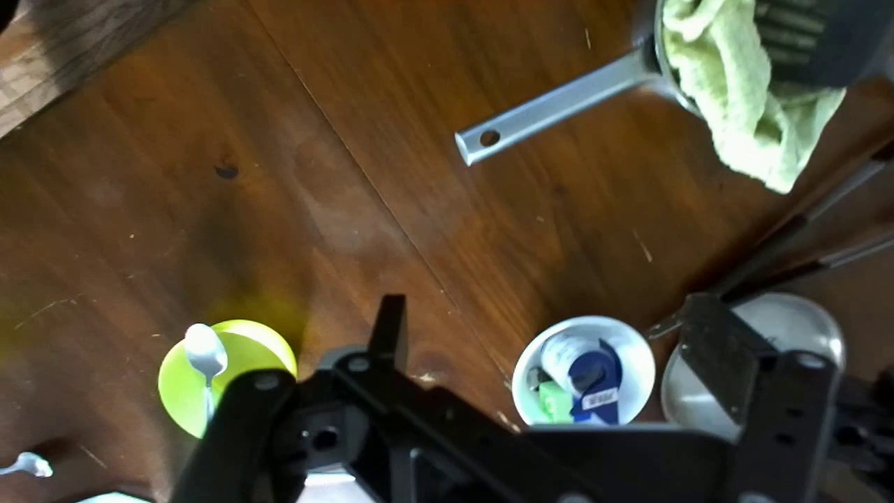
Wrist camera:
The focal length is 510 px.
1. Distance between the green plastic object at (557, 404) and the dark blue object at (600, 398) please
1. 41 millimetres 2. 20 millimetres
1. 41 millimetres
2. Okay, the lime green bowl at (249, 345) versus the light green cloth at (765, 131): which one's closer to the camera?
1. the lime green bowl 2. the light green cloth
2. the light green cloth
